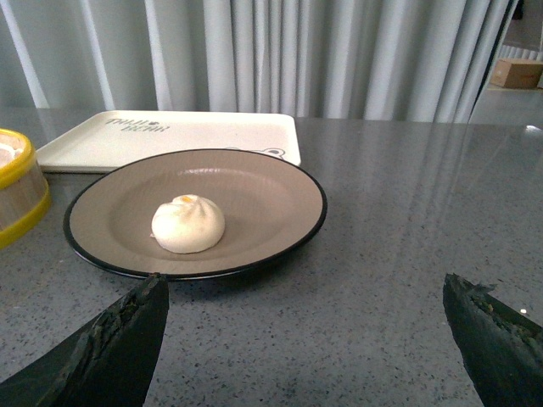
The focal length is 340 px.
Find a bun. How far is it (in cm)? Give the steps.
Position in the image: (187, 224)
Opposite edges: (151, 224), (225, 224)
Apparent size = 225 - 151 = 74 px
True size ≈ 5.9 cm
Depth = focal length * true size / apparent size = 340 * 5.9 / 74 = 27.1 cm
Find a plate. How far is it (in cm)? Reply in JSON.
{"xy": [271, 195], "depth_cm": 34.5}
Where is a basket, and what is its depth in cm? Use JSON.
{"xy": [17, 191], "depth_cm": 32.3}
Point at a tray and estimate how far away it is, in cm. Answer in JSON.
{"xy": [204, 136], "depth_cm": 58.5}
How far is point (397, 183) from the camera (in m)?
0.452
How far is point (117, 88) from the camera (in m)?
0.697
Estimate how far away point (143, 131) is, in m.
0.610
